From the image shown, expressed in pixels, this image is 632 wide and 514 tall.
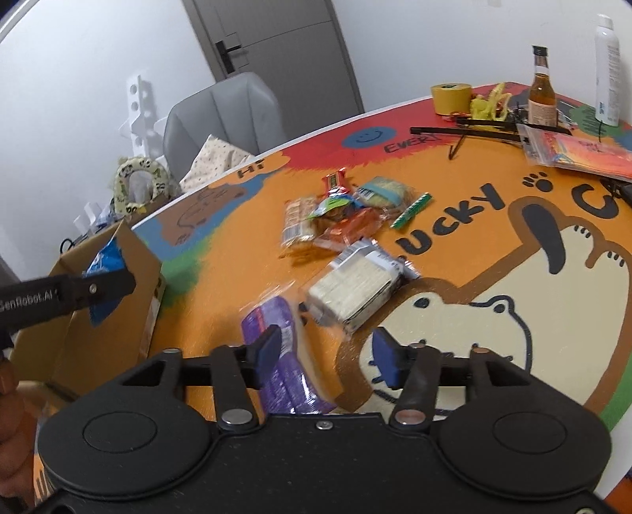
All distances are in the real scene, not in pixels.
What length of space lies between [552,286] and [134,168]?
177.4cm

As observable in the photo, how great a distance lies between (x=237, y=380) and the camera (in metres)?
0.073

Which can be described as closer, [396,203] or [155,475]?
[155,475]

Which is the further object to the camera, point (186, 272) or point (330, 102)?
point (330, 102)

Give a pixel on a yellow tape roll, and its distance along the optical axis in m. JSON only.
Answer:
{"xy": [450, 93], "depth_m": 0.421}

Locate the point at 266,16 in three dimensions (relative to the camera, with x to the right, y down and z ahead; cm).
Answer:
(-34.8, -149.3, 131.9)

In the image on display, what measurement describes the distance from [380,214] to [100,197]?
2153mm

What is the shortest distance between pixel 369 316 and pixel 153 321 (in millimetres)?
228

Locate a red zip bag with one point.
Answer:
[577,152]

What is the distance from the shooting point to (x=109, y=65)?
115.0cm

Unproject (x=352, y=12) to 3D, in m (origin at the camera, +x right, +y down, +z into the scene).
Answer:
(0.163, -1.398, 1.218)

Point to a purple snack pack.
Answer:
(284, 364)

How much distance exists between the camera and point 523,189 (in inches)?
10.44

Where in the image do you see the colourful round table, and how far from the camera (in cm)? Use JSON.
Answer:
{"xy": [494, 237], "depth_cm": 23.4}

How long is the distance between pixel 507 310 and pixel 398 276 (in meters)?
0.087

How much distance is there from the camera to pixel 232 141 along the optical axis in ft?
3.300

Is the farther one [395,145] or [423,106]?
[423,106]

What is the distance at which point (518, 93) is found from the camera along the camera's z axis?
49.1 cm

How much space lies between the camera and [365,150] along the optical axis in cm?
42.5

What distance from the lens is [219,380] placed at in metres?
0.072

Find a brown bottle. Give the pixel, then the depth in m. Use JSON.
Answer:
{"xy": [542, 99], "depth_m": 0.305}

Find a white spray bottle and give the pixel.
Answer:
[608,67]

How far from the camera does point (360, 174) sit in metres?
0.373
